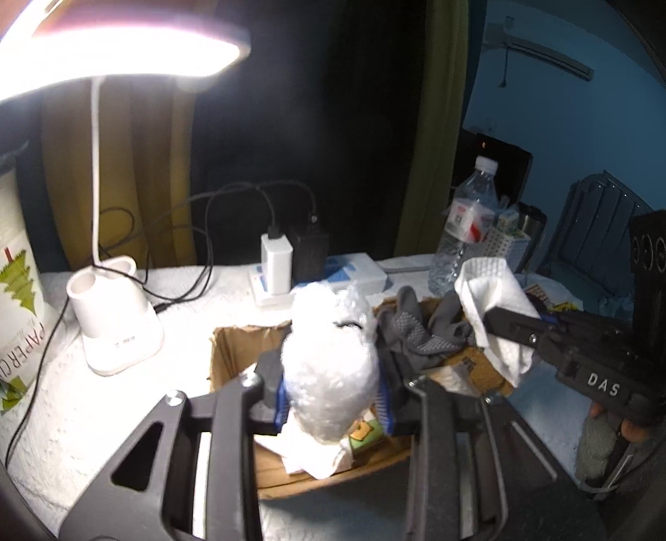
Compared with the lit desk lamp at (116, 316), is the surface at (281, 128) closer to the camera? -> No
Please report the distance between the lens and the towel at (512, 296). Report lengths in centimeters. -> About 13.7 cm
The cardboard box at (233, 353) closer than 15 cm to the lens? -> No
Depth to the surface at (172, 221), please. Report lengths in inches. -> About 15.6 in
